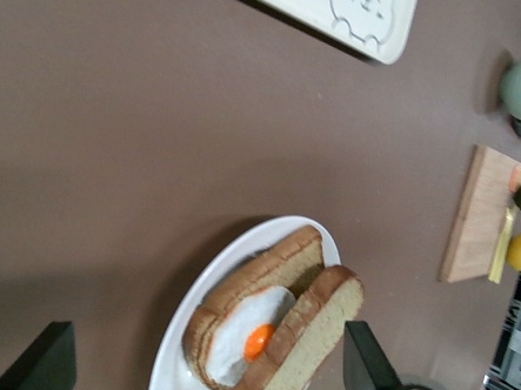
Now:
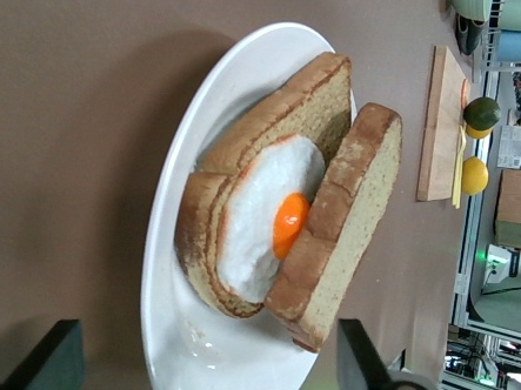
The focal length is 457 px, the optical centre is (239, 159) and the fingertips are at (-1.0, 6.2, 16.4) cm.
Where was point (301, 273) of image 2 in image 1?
[253, 382]
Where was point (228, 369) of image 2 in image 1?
out of view
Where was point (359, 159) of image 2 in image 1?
[306, 313]
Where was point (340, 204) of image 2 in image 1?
[287, 342]
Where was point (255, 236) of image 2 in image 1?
[231, 351]
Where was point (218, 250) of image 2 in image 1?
[206, 357]
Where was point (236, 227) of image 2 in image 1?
[217, 347]
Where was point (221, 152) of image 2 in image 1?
[217, 297]
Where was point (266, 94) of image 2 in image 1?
[258, 253]
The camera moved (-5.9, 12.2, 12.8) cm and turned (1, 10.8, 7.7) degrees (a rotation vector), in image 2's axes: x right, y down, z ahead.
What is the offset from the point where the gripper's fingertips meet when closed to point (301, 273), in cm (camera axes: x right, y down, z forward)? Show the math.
Same point in image 1: (253, 382)
Lens distortion: small
Corrected for the turn = (253, 382) rotated by (-1, -10.8, -7.7) degrees = (197, 395)
Parallax in y = 395 - 273 = 122 px
Pixels from centre = 395 - 159 = 236 px
Depth = (focal length · move down - pixels from centre · move ahead) / parallax = (457 · 12.2 - 236 · 12.8) / 122 = (5575.4 - 3020.8) / 122 = 2554.6 / 122 = 20.9 cm
Right of the camera = (x - centre x) · depth / focal length = (301 - 239) · 20.9 / 457 = 2.8 cm
Down from the camera = (y - centre y) · depth / focal length = (273 - 159) · 20.9 / 457 = 5.2 cm
From the fingertips = (right, down, depth) - fingertips = (2.8, 5.2, 20.9) - (-1.0, 6.2, 16.4) = (3.8, -1.0, 4.5) cm
Between the fingers? no
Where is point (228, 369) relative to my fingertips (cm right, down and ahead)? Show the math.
Same point in image 1: out of view, so can't triangulate
Depth ≈ 23.4 cm
Right of the camera = (x - centre x) · depth / focal length = (228 - 239) · 23.4 / 457 = -0.6 cm
Down from the camera = (y - centre y) · depth / focal length = (369 - 159) · 23.4 / 457 = 10.8 cm
From the fingertips = (right, down, depth) - fingertips = (-0.6, 10.8, 23.4) - (-1.0, 6.2, 16.4) = (0.4, 4.6, 7.0) cm
Between the fingers? no
